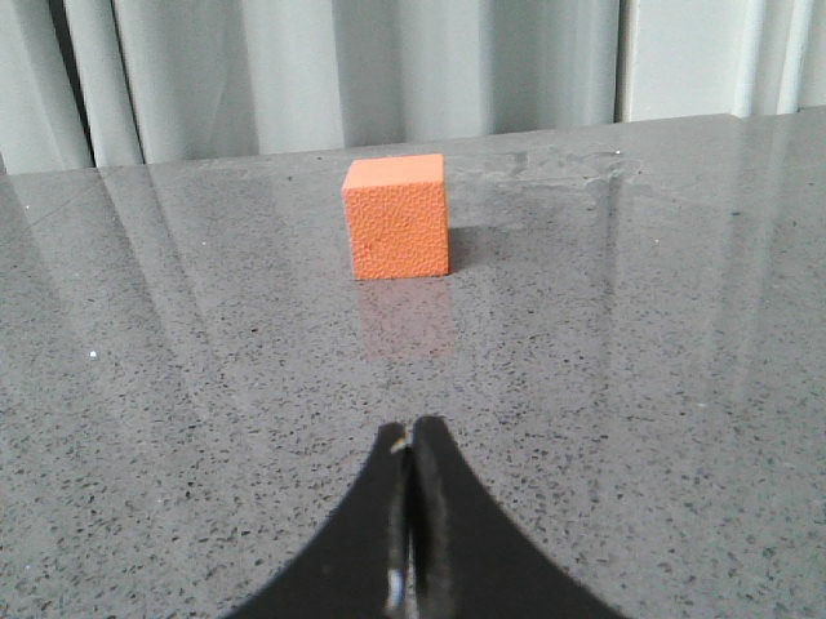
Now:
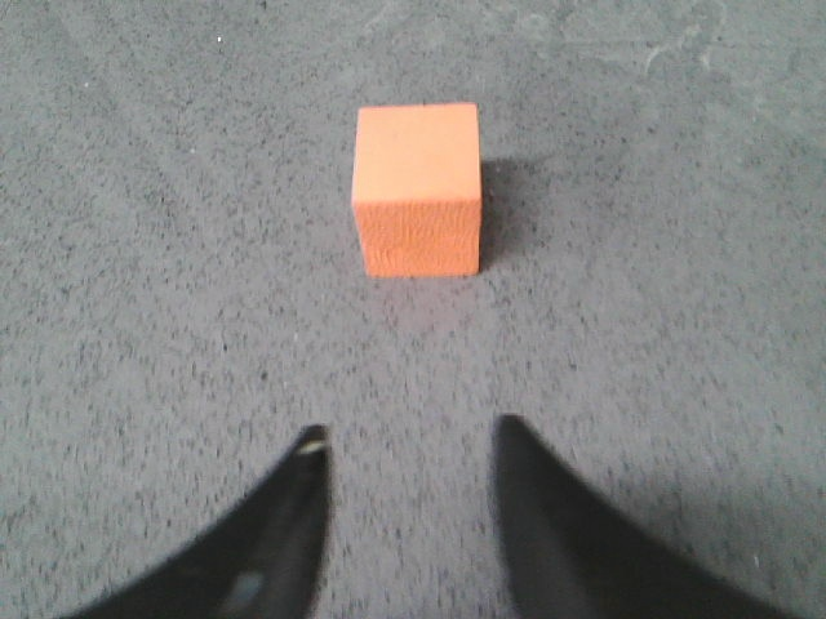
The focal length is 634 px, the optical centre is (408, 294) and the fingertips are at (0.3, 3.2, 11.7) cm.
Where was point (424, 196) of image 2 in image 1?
[399, 182]
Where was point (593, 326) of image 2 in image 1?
[547, 292]
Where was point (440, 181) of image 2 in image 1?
[412, 176]
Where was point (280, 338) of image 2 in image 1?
[273, 312]
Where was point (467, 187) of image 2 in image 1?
[433, 176]
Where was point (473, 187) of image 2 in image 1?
[437, 177]
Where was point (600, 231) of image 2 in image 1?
[552, 251]
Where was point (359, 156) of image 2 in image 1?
[350, 173]
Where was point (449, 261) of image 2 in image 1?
[423, 257]
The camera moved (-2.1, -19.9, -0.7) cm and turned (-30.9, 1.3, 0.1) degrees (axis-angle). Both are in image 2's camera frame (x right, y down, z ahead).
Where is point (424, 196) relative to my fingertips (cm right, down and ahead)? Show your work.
In image 1: (399, 182)
Lens distortion: small
Corrected for the turn = (399, 182) rotated by (30.9, -1.3, -0.1) degrees = (379, -256)
Parallax in y = -256 − 196 = -452 px
Pixels from centre = -256 − 294 = -550 px
Depth = (focal length × move down − pixels from centre × move ahead) ÷ parallax = (634 × (-19.9) − (-550) × (-0.7)) ÷ (-452) = (-12616.6 − 385) ÷ (-452) = -13001.6 ÷ (-452) = 28.8 cm
Right of the camera = (x − centre x) × depth ÷ focal length = (424 − 408) × 28.8 ÷ 634 = 0.7 cm
Down from the camera = (y − centre y) × depth ÷ focal length = (196 − 294) × 28.8 ÷ 634 = -4.5 cm
From the fingertips = (right, down, depth) − fingertips = (0.7, -4.5, 28.8) − (0.3, 3.2, 11.7) = (0.4, -7.7, 17.1) cm
Between the fingers? no
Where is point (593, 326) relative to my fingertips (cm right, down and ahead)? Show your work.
In image 1: (547, 292)
Lens distortion: small
Corrected for the turn = (547, 292) rotated by (30.9, -1.3, -0.1) degrees = (553, -87)
Parallax in y = -87 − 326 = -413 px
Pixels from centre = -87 − 294 = -381 px
Depth = (focal length × move down − pixels from centre × move ahead) ÷ parallax = (634 × (-19.9) − (-381) × (-0.7)) ÷ (-413) = (-12616.6 − 266.7) ÷ (-413) = -12883.3 ÷ (-413) = 31.2 cm
Right of the camera = (x − centre x) × depth ÷ focal length = (593 − 408) × 31.2 ÷ 634 = 9.1 cm
Down from the camera = (y − centre y) × depth ÷ focal length = (326 − 294) × 31.2 ÷ 634 = 1.6 cm
From the fingertips = (right, down, depth) − fingertips = (9.1, 1.6, 31.2) − (0.3, 3.2, 11.7) = (8.8, -1.6, 19.5) cm
Between the fingers? no
